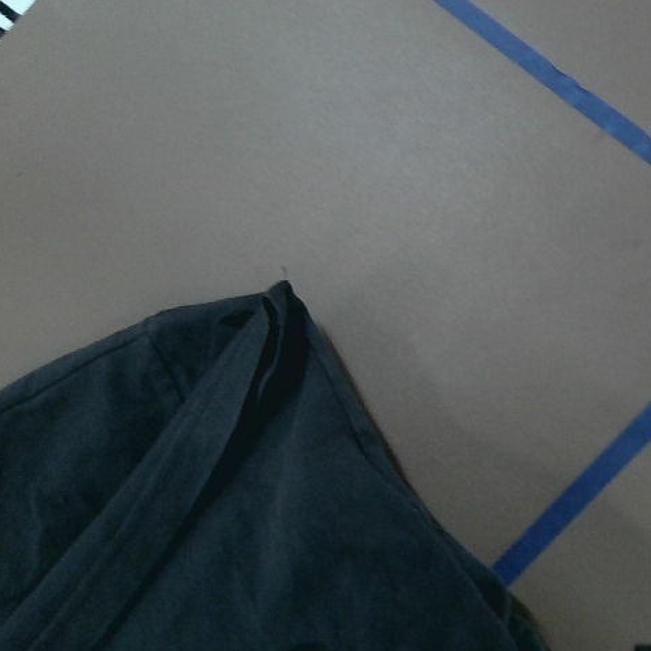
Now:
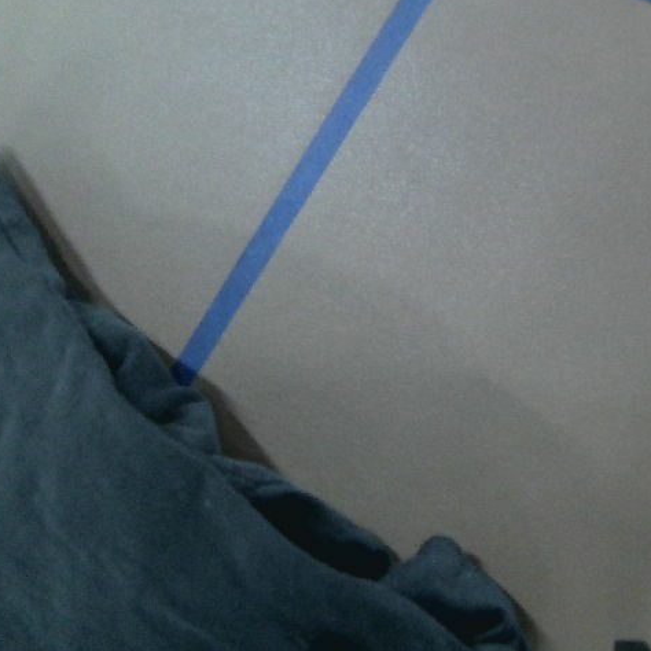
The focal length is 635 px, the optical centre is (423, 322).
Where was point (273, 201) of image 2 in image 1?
[592, 460]
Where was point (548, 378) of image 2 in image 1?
out of view
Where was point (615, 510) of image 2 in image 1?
out of view
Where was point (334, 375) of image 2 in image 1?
[636, 625]
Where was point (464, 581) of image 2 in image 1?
out of view
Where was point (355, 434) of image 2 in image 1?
out of view
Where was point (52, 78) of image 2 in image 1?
[376, 280]
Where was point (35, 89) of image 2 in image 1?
[356, 285]
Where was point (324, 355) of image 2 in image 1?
[628, 605]
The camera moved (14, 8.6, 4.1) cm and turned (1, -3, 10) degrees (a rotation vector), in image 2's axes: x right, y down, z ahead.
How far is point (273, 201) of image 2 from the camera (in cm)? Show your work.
Match in image 1: (592, 460)
Lens distortion: small
Without the rotation = (592, 460) rotated by (-1, 3, -10) degrees = (652, 439)
Disparity in x = 652 - 273 = 379 px
Pixels from centre = 652 - 423 = 229 px
Depth = (focal length · move right - pixels from centre · move ahead) / disparity = (635 · 14 - 229 · 4.1) / 379 = (8890 - 938.9) / 379 = 7951.1 / 379 = 21.0 cm
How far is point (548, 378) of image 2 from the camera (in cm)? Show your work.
Match in image 1: out of view, so can't triangulate
Depth ≈ 17.3 cm
